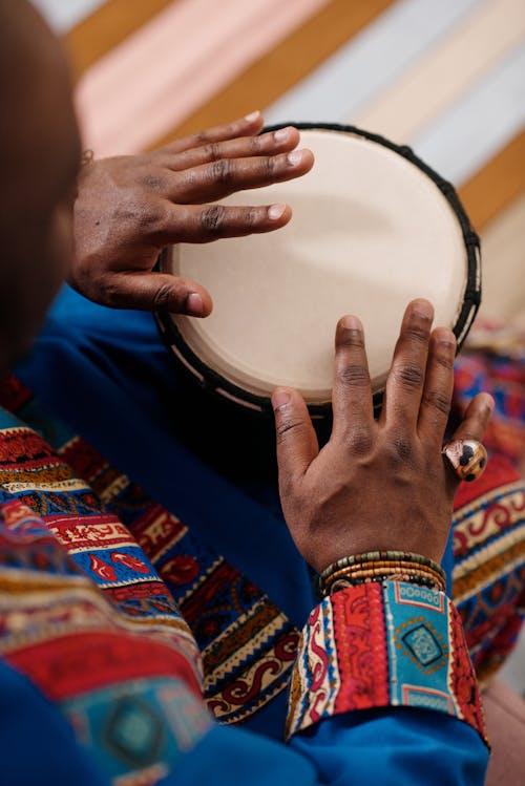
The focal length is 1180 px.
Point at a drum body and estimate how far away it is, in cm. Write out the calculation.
Pixel: (328, 272)
Opposite edges: (183, 363), (454, 190)
Span in the image = sqrt((454 - 183)^2 + (363 - 190)^2) = 322 px
Actual span ≈ 21.8 cm
Distance from the camera = focal length * actual span / span in the image = 1180 * 21.8 / 322 = 79.9 cm
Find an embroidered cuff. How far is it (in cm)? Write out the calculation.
Pixel: (383, 657)
Opposite edges: (295, 663), (467, 653)
Span in the image = sqrt((467 - 295)^2 + (663 - 653)^2) = 172 px
Actual span ≈ 10.1 cm
Distance from the camera = focal length * actual span / span in the image = 1180 * 10.1 / 172 = 69.3 cm
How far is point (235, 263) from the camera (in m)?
0.80
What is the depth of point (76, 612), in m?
0.58
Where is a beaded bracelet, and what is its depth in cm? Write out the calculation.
Pixel: (381, 571)
Opposite edges: (321, 573), (442, 569)
Span in the image = sqrt((442 - 321)^2 + (573 - 569)^2) = 121 px
Actual span ≈ 7.3 cm
Distance from the camera = focal length * actual span / span in the image = 1180 * 7.3 / 121 = 71.2 cm
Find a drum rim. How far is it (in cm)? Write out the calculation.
Pixel: (459, 330)
Opposite edges: (194, 377), (459, 204)
Span in the image = sqrt((459 - 194)^2 + (377 - 204)^2) = 316 px
Actual span ≈ 21.3 cm
Distance from the camera = focal length * actual span / span in the image = 1180 * 21.3 / 316 = 79.5 cm
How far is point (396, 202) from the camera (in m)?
0.81
